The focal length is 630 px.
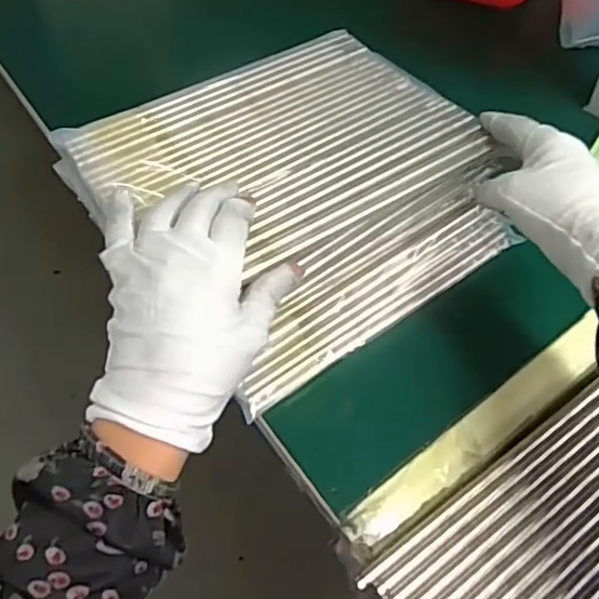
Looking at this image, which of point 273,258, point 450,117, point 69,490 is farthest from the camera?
point 450,117

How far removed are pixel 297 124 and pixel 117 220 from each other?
0.505ft

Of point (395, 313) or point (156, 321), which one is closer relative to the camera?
point (156, 321)

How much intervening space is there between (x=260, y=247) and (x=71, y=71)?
0.863 meters

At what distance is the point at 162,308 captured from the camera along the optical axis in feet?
1.023

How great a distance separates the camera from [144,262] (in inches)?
12.52

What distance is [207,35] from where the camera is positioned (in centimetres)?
113.5

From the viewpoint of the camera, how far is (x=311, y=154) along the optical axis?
41.6 cm

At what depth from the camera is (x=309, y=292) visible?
0.415 meters

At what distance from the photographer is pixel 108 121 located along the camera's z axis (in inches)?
16.70

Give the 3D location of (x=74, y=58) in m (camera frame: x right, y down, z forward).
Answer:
(-0.393, -0.419, 1.030)

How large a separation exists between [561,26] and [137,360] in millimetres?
619

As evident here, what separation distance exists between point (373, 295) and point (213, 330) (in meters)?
0.164

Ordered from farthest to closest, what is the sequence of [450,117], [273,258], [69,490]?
[450,117] > [273,258] > [69,490]

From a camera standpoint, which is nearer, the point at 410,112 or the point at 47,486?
the point at 47,486

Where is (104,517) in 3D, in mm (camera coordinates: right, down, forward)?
(-85, 92, 288)

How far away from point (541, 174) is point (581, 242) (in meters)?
0.045

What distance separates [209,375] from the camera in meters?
0.311

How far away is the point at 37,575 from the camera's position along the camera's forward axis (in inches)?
11.22

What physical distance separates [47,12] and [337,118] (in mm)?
770

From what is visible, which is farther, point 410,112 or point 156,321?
point 410,112

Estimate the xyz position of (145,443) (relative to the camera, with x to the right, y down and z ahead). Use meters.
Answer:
(-0.072, 0.065, 0.304)

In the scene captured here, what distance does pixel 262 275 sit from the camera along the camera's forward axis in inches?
13.78
